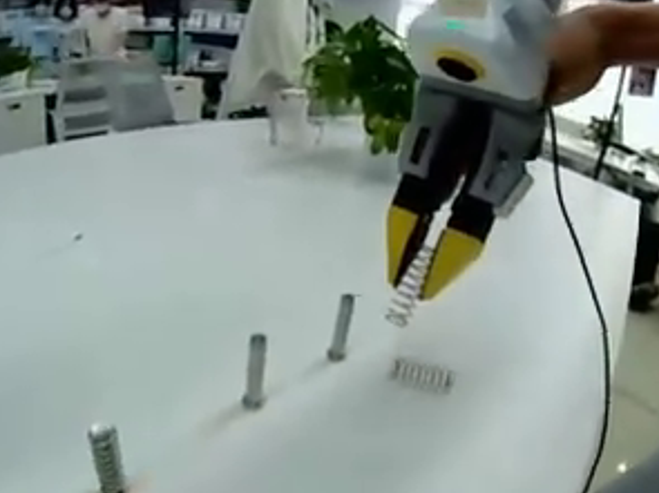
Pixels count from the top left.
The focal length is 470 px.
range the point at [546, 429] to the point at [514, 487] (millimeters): 81
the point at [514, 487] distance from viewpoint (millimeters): 282
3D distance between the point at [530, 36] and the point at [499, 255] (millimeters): 517
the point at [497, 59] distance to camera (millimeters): 214
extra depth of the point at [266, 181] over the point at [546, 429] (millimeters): 505
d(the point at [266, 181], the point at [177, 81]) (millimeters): 2774
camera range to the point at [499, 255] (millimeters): 688
